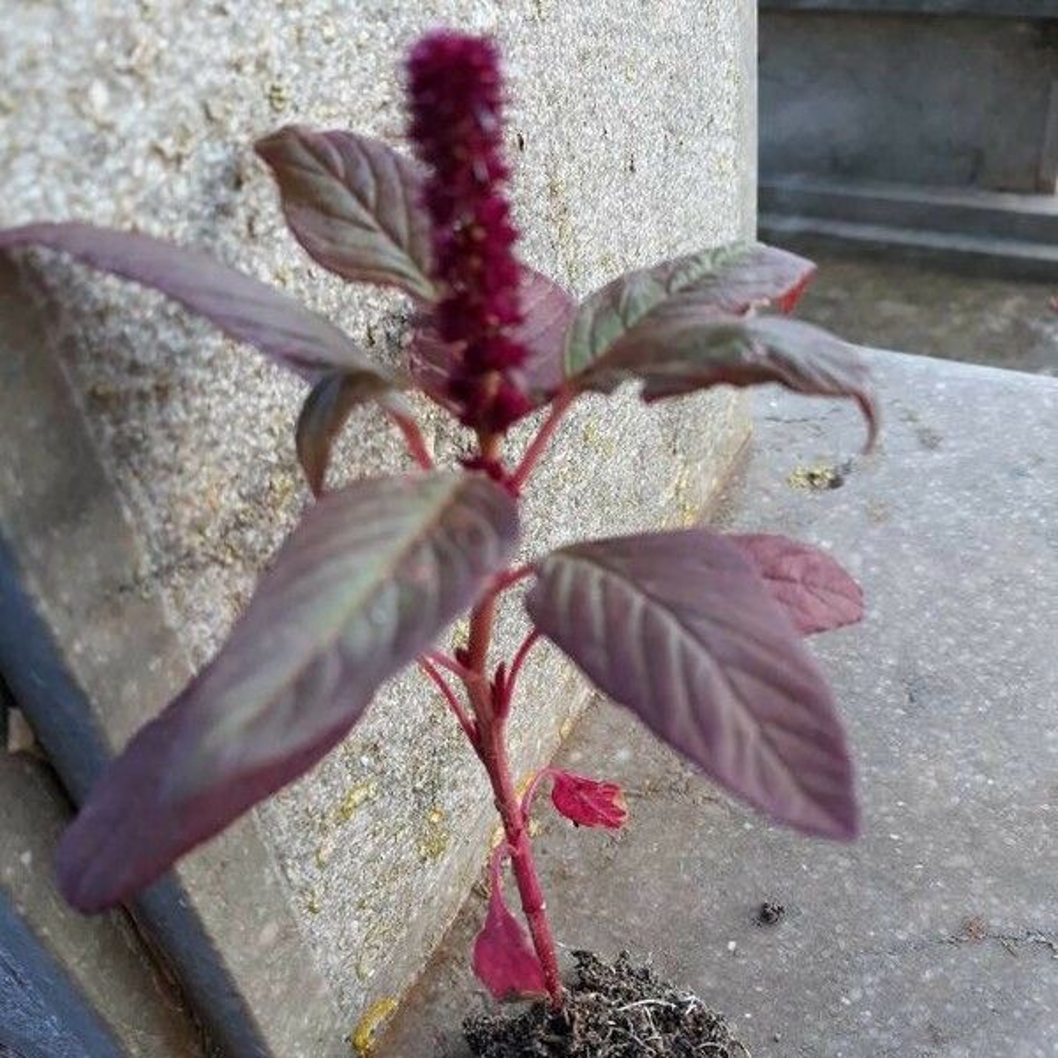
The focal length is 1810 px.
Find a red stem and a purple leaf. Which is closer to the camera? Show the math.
Red stem: pixel (521, 854), depth ≈ 36.0 cm
Purple leaf: pixel (291, 669), depth ≈ 25.5 cm
Comparison: 25.5 < 36.0
Answer: purple leaf
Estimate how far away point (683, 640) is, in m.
0.275
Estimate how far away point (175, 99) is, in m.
0.303
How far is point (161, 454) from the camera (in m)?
0.317
